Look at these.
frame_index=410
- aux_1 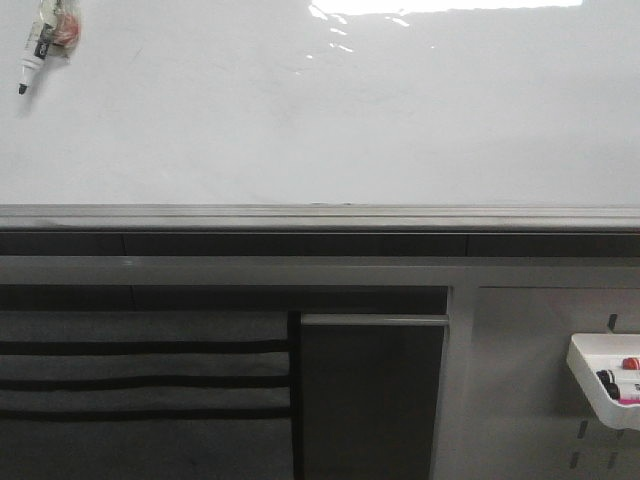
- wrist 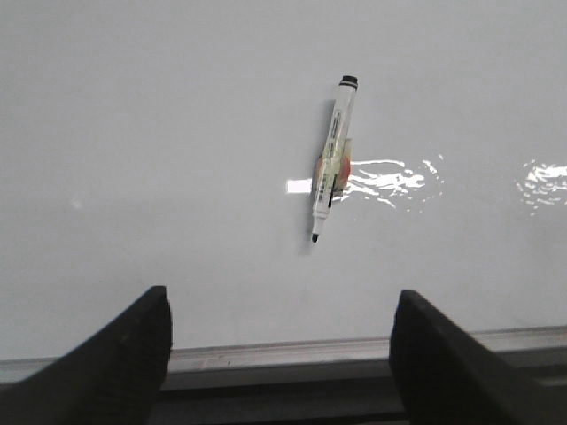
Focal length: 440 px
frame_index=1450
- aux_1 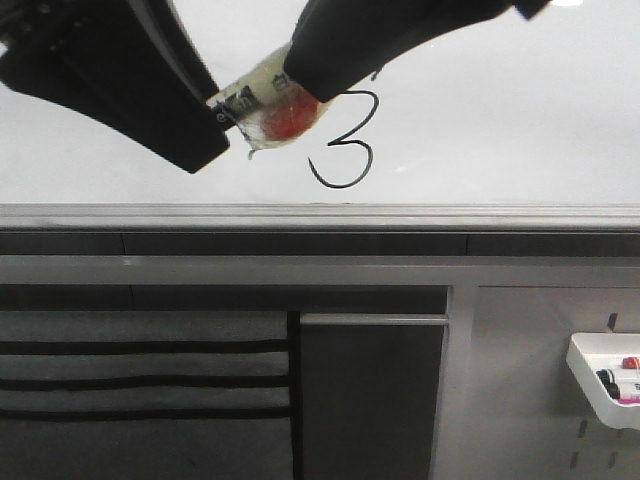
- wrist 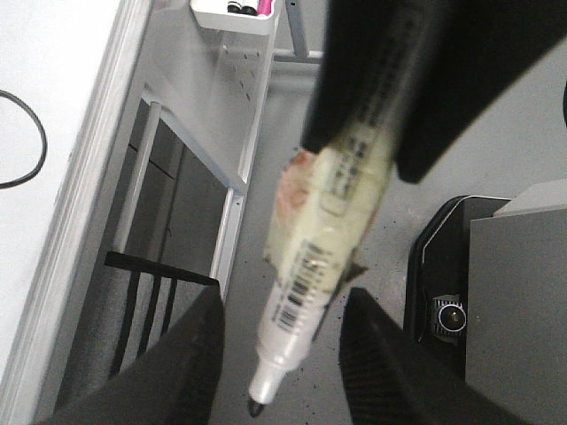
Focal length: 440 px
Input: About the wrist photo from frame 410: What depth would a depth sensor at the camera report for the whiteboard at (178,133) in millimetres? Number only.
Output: 373
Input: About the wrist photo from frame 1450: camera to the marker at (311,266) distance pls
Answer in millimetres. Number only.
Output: 94
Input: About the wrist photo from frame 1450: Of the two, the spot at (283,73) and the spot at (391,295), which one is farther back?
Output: spot at (283,73)
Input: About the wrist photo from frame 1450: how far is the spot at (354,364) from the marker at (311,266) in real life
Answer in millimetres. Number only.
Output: 27
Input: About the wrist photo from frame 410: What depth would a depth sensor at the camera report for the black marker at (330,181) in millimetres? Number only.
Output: 355
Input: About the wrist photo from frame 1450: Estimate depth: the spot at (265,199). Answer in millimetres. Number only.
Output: 1117
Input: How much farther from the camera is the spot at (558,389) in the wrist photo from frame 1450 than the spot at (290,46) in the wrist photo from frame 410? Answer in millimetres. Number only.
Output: 153
